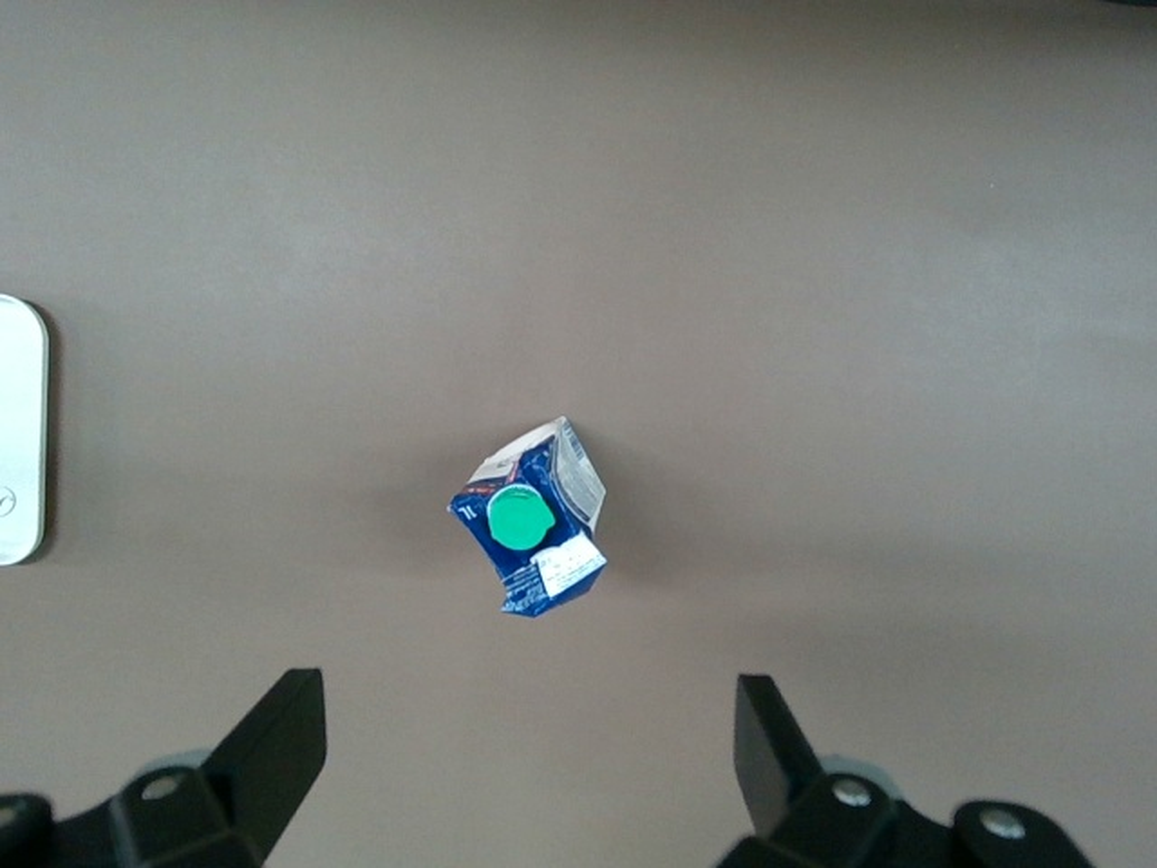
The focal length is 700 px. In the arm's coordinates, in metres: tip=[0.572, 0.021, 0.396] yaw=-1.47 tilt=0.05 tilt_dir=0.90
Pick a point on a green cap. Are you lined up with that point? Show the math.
Green cap: pixel (519, 516)
Going straight down, the gripper lands at: (573, 514)
Offset right in the picture ≈ -0.028 m
Offset up in the picture ≈ 0.002 m
Picture right, in the arm's axes = (cos(yaw), sin(yaw)) = (cos(-1.47), sin(-1.47)) = (0.101, -0.995)
Picture up, in the arm's axes = (-sin(yaw), cos(yaw)) = (0.995, 0.101)
Move = offset right * picture right + offset up * picture up = -0.028 * (0.101, -0.995) + 0.002 * (0.995, 0.101) = (-0.001, 0.028) m
New position = tip + move = (0.572, 0.021) + (-0.001, 0.028) = (0.571, 0.049) m
Length of the move = sqrt((-0.001)^2 + 0.028^2) = 0.028 m
Lined up (within 0.02 m)? 0.028 >= 0.02, so no
